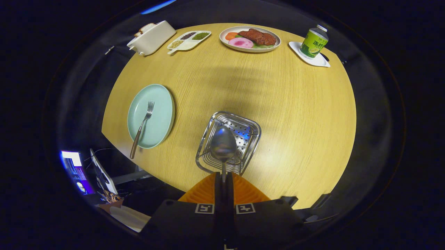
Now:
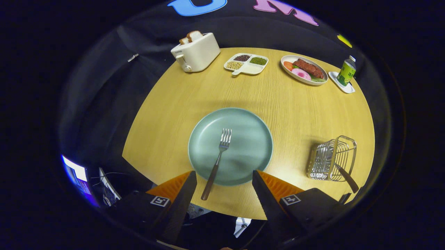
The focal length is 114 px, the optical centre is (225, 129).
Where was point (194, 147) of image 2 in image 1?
[131, 119]
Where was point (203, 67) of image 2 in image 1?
[153, 50]
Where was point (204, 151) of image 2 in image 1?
[138, 121]
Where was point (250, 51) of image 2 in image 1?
[200, 28]
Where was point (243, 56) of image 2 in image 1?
[190, 34]
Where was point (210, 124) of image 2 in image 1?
[143, 100]
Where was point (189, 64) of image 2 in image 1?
[142, 51]
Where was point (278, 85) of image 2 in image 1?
[207, 56]
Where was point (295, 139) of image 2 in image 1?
[203, 109]
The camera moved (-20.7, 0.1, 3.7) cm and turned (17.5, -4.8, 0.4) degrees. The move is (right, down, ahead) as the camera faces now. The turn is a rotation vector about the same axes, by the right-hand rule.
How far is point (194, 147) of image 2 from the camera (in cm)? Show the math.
Same point in image 1: (131, 119)
Lens distortion: too large to triangulate
Depth by eye ≈ 27.7 cm
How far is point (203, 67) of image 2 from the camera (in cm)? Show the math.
Same point in image 1: (153, 50)
Lens distortion: too large to triangulate
Depth by eye ≈ 41.0 cm
